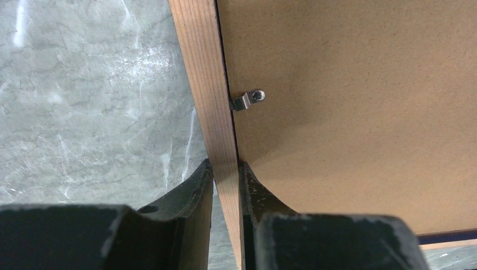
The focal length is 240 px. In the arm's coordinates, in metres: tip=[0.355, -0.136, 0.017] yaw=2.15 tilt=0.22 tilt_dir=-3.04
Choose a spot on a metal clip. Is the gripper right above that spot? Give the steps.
Metal clip: at (253, 95)
Going straight down, the gripper lands at: (227, 164)
Error right in the picture ≈ 0.014 m
Error up in the picture ≈ 0.047 m
Picture right, in the arm's axes = (cos(yaw), sin(yaw)) = (cos(2.15), sin(2.15)) = (-0.547, 0.837)
Picture up, in the arm's axes = (-sin(yaw), cos(yaw)) = (-0.837, -0.547)
Move = error right * picture right + error up * picture up = 0.014 * (-0.547, 0.837) + 0.047 * (-0.837, -0.547) = (-0.047, -0.014) m
Target = tip + move = (0.355, -0.136) + (-0.047, -0.014) = (0.308, -0.150) m
Distance to move = sqrt((-0.047)^2 + (-0.014)^2) = 0.049 m
Lined up (within 0.02 m)? 0.049 >= 0.02, so no
